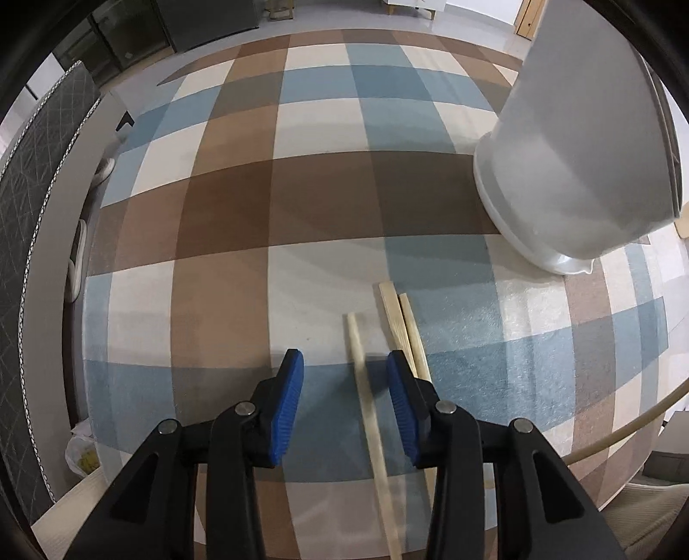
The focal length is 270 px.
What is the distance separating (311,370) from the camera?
12.7 cm

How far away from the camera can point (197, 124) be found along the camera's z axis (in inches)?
6.60

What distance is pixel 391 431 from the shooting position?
0.120m

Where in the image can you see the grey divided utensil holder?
[577,163]

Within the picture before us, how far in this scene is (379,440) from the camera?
11.9 centimetres

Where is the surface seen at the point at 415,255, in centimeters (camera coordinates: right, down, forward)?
(3.9, -2.1, 14.0)

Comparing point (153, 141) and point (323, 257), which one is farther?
point (153, 141)

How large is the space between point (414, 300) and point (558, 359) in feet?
0.357

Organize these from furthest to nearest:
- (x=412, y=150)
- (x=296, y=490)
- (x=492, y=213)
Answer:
(x=412, y=150) → (x=492, y=213) → (x=296, y=490)

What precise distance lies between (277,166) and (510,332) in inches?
6.87

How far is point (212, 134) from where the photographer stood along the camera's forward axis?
163 mm

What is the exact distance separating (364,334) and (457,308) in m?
0.052

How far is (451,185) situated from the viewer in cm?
15.1

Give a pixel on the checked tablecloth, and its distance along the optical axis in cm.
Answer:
(302,194), 14.9 cm

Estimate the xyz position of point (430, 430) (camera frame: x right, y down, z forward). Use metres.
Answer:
(0.027, 0.042, 0.071)

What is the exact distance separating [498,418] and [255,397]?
0.128m

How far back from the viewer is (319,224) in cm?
14.4

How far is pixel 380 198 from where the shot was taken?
148 millimetres

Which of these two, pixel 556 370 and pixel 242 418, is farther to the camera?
pixel 556 370
